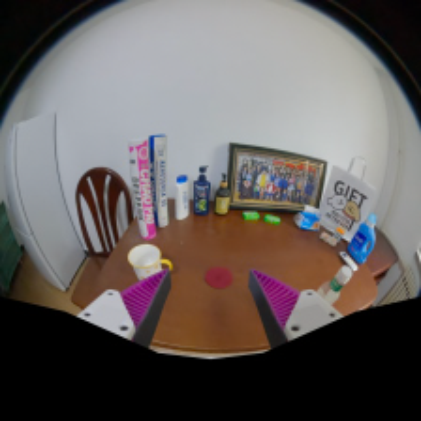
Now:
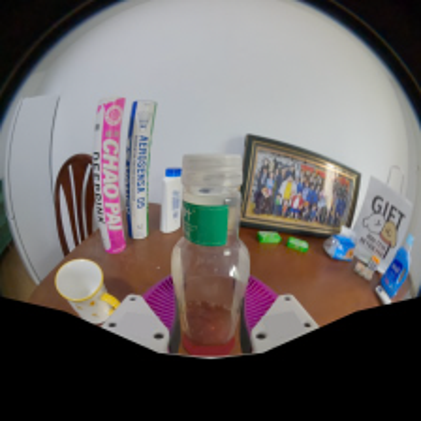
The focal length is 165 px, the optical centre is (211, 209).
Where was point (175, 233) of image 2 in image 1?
[186, 219]
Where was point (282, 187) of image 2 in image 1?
[259, 178]
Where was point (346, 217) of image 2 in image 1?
[315, 196]
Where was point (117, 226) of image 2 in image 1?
[151, 221]
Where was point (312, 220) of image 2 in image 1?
[285, 200]
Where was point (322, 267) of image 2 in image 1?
[290, 235]
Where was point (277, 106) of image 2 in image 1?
[252, 116]
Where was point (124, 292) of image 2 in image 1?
hidden
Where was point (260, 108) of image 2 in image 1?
[239, 119]
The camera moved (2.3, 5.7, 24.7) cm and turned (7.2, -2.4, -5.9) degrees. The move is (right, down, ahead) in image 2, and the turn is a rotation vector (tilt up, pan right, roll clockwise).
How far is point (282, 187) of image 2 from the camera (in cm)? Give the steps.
In image 1: (259, 178)
Lens distortion: too large to triangulate
Depth by eye ≈ 58.0 cm
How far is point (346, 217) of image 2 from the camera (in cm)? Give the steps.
In image 1: (315, 196)
Lens distortion: too large to triangulate
Depth by eye ≈ 58.4 cm
